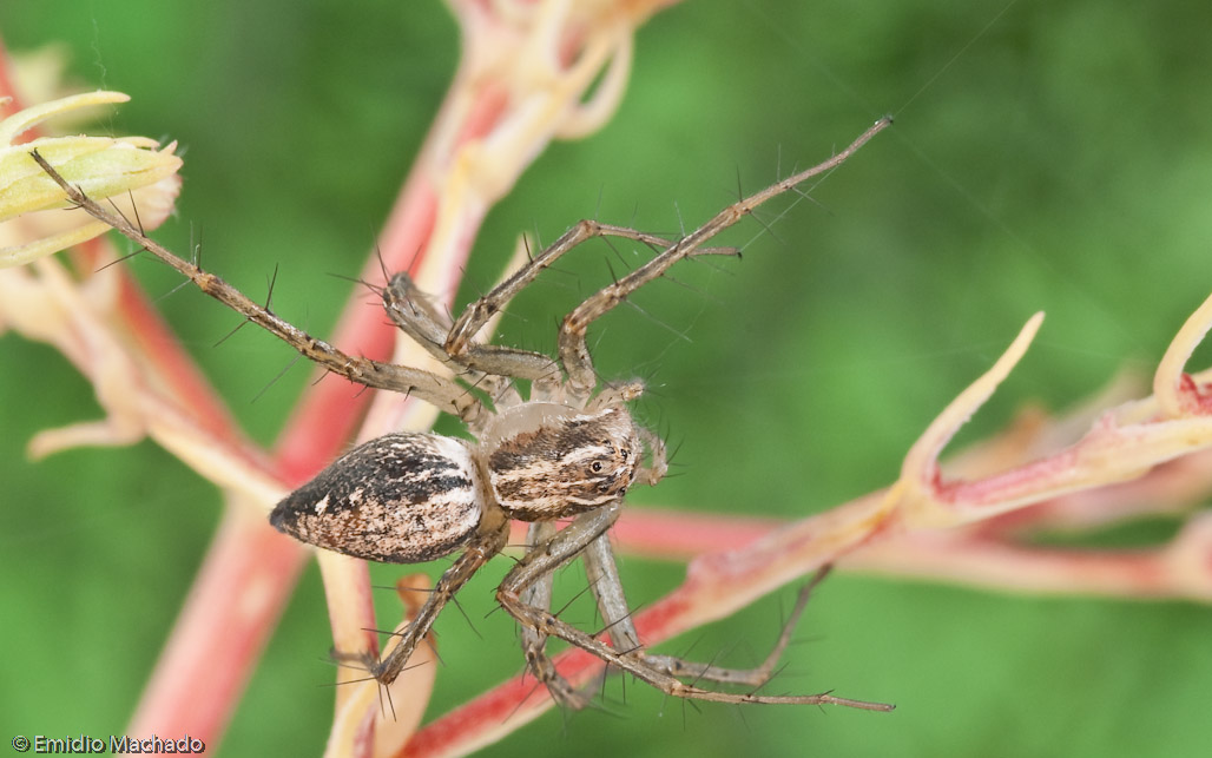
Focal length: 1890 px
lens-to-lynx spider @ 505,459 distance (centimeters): 3.3
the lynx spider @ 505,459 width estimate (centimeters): 1.3
